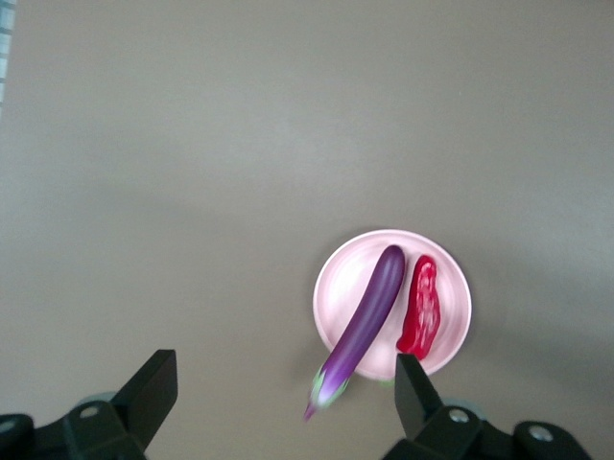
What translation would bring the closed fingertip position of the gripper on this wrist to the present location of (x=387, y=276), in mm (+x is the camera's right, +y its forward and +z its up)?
(102, 280, 12)

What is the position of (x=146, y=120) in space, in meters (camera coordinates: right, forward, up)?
(-0.249, 0.563, 0.173)

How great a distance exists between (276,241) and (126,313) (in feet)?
0.940

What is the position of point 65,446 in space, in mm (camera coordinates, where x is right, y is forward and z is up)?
(-63, 96, -55)

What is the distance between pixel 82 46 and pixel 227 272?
0.423 m

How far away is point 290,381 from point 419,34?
0.504m

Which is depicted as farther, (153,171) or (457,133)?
(153,171)

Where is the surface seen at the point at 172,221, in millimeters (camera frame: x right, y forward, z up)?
(-211, 567, 19)

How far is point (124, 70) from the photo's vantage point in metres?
0.565

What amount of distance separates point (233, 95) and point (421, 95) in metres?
0.258

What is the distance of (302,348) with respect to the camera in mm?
535

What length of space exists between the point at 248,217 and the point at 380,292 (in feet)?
0.714

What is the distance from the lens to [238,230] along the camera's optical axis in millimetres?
544

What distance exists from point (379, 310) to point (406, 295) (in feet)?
0.205

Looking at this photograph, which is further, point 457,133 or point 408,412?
point 457,133

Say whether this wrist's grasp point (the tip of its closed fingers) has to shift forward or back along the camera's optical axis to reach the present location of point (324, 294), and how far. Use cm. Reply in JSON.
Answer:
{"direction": "forward", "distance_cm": 34.1}

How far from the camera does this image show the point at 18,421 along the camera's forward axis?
3.88 inches

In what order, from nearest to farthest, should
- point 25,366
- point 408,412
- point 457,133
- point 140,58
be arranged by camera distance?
point 408,412 < point 457,133 < point 140,58 < point 25,366

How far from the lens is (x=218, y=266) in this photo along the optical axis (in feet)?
1.825

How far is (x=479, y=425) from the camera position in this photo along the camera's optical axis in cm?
10.0

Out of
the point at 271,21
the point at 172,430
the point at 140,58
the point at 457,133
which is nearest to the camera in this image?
the point at 457,133

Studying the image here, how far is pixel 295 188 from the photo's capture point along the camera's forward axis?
0.518 metres

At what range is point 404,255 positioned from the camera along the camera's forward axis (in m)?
0.458

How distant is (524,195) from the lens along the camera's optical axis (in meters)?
0.452

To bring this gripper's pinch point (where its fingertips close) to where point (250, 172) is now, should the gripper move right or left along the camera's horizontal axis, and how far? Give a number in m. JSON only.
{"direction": "left", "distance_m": 0.074}

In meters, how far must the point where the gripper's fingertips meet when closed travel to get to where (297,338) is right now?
0.382

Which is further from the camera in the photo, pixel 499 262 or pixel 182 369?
pixel 182 369
